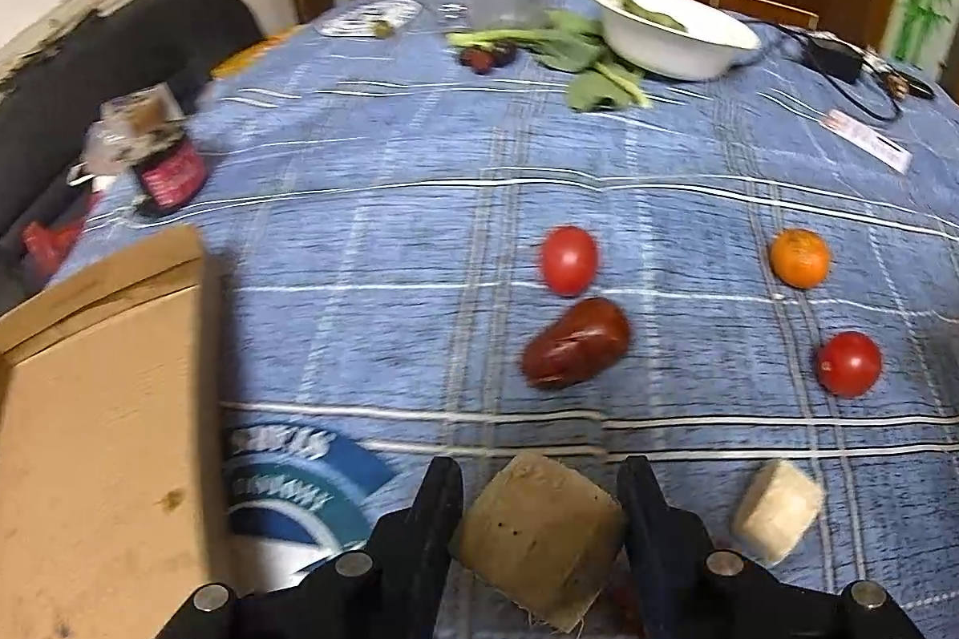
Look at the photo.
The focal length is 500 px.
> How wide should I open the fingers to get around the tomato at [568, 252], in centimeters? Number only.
2.7
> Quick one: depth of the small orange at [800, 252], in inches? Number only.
8.7
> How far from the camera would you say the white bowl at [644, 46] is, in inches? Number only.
13.2
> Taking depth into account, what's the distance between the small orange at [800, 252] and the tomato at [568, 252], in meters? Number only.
0.118
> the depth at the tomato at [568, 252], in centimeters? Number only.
21.7
